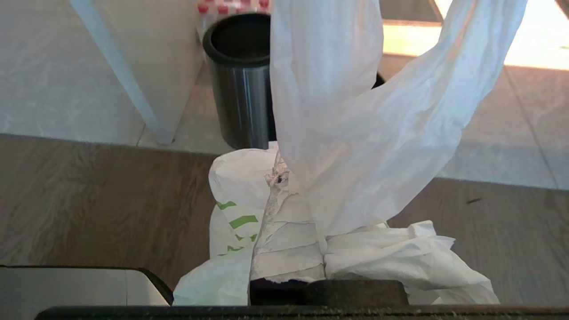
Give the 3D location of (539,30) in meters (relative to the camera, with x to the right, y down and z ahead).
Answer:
(1.104, -0.575, 1.236)

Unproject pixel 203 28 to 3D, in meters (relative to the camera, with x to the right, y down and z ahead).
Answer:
(-0.273, -0.443, 0.948)

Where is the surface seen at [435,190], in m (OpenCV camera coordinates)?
(0.424, 0.079, 0.806)

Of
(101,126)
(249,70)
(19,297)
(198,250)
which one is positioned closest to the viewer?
(19,297)

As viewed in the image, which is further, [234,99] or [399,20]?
[399,20]

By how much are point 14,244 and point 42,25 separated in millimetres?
971

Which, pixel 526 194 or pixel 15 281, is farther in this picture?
pixel 526 194

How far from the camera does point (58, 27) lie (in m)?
1.183

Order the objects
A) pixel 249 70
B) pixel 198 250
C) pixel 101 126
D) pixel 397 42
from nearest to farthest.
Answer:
pixel 249 70 < pixel 198 250 < pixel 101 126 < pixel 397 42

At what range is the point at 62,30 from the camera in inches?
46.15

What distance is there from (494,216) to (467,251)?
5.56 inches

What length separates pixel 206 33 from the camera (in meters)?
0.664

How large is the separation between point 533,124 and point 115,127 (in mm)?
1371

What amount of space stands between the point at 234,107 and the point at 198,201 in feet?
0.899

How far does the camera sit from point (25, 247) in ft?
2.334

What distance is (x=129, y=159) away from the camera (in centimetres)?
84.4

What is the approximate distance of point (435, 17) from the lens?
1.269 meters

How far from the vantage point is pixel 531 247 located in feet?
2.401

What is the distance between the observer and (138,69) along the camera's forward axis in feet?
2.173

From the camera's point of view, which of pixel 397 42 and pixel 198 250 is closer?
pixel 198 250

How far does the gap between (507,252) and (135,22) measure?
1059 mm

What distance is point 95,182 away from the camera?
0.804 meters

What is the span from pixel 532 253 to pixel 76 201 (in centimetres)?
120.7
